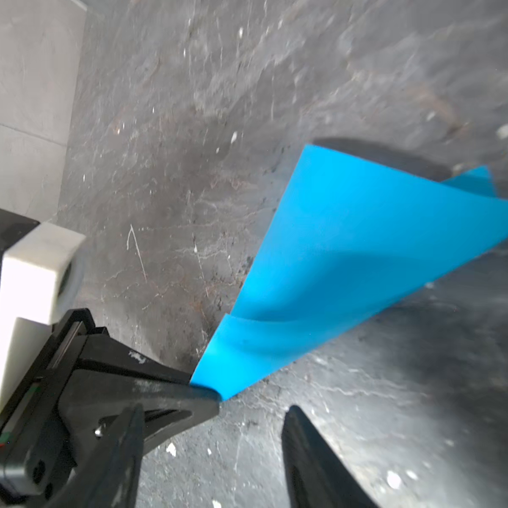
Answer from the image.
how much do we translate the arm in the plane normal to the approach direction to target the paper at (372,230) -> 6.6 centimeters right and 4.4 centimeters up in the tool frame.
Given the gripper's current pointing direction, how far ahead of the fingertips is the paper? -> I'd say 4.5 centimeters.
